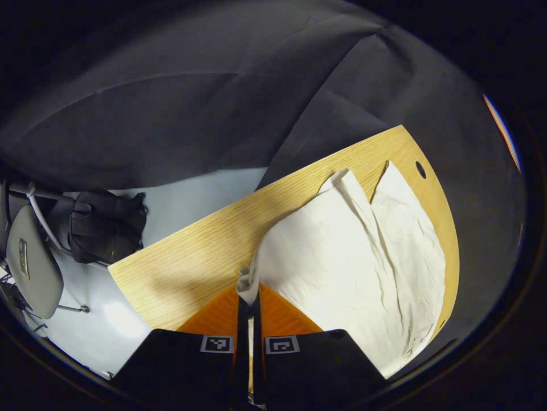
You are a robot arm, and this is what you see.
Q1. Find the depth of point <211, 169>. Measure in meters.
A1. 0.797 meters

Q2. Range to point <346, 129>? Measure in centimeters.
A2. 51.6 centimeters

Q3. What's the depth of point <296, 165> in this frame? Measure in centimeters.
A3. 70.8 centimeters

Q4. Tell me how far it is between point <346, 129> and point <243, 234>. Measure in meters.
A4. 0.547 meters

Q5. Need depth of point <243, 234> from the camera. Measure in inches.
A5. 6.4 inches

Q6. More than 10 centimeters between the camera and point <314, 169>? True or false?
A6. True

